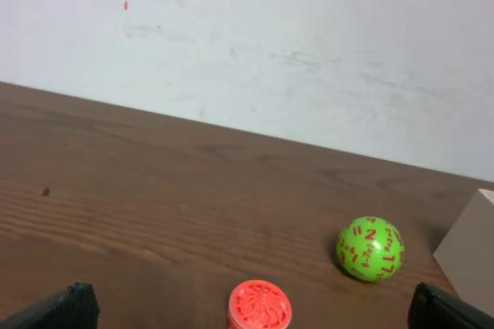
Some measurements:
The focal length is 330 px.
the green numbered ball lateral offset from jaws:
118 mm right
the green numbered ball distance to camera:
316 mm
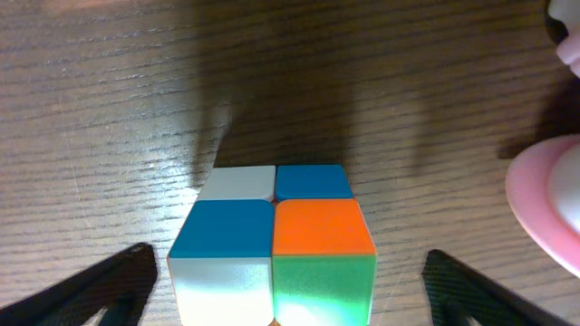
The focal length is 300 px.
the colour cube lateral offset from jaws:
4 mm left
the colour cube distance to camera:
68 mm
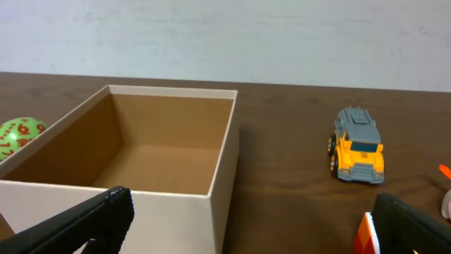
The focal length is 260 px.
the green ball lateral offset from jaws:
300 mm left
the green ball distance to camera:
335 mm
